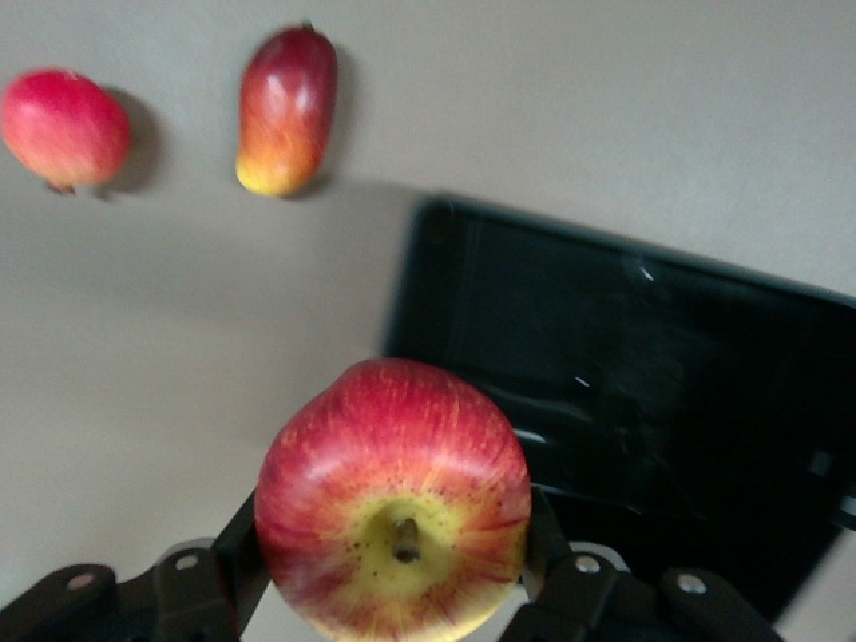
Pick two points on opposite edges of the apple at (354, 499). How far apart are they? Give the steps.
Real size ≈ 6.8 cm
Edge pixels: (254, 499), (530, 499)
Apparent size = 530 − 254 = 276 px
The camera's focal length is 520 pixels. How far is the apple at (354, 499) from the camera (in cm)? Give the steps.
Depth = focal length × real size / apparent size = 520 × 6.8 / 276 = 12.8 cm
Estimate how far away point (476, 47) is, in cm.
39.1
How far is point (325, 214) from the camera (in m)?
0.427
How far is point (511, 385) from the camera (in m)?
0.466
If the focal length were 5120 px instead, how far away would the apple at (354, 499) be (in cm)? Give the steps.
Depth = focal length × real size / apparent size = 5120 × 6.8 / 276 = 126.1 cm
